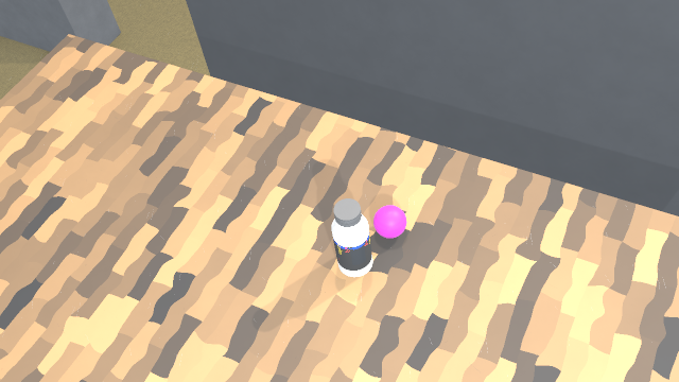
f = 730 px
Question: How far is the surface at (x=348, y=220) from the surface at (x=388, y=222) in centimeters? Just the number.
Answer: 10

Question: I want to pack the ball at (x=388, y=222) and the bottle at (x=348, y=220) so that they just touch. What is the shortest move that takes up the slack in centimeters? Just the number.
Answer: 2

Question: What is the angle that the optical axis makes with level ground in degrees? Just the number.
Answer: 52

